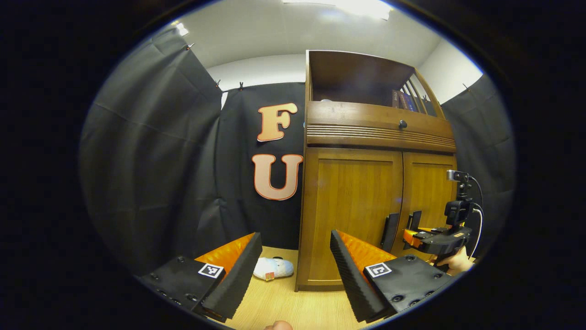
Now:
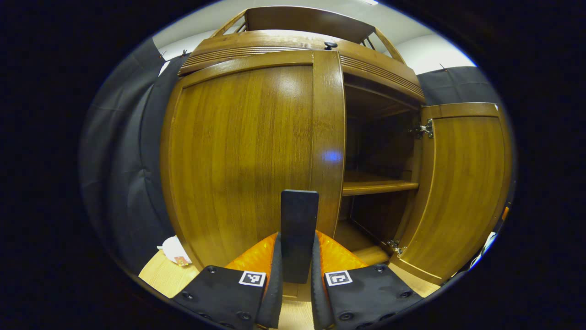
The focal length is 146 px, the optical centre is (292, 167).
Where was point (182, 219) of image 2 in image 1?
[314, 244]
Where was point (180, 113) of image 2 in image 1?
[322, 178]
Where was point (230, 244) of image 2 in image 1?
hidden
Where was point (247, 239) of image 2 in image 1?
hidden
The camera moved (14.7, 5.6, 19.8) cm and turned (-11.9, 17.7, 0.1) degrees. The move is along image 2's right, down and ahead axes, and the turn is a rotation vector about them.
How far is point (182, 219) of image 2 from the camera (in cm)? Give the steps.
In image 1: (314, 244)
Lens distortion: too large to triangulate
Depth ≈ 19.7 cm
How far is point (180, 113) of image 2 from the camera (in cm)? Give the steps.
In image 1: (322, 178)
Lens distortion: too large to triangulate
Depth ≈ 17.4 cm
